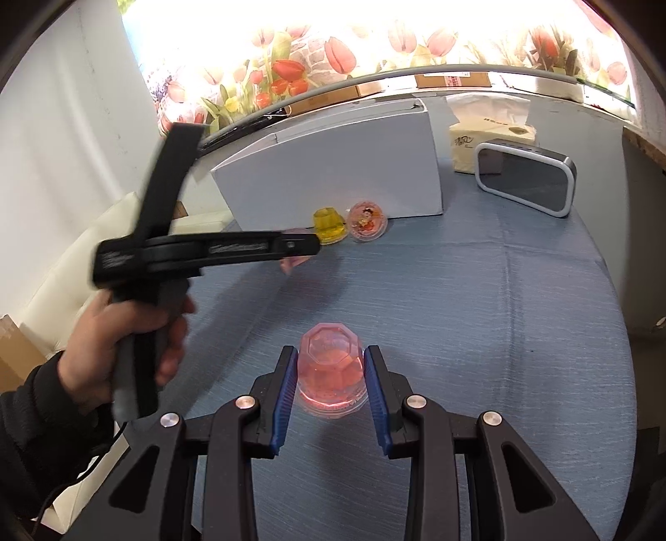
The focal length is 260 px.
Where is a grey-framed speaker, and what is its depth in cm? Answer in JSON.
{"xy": [527, 177], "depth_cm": 21.0}
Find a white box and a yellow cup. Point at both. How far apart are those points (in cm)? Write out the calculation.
White box: pixel (333, 171), depth ≈ 26.4 cm
Yellow cup: pixel (329, 227), depth ≈ 28.8 cm
Gap across the image ≈ 6.0 cm
Depth gap = 28.8 − 26.4 = 2.4 cm
Straight-line distance = √(gap across the image² + depth gap²) = √(6.0² + 2.4²) = 6.5 cm
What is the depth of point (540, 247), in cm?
18.2
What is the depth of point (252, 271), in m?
0.300
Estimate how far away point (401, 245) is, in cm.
24.8
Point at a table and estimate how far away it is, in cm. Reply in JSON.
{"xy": [458, 312], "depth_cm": 17.2}
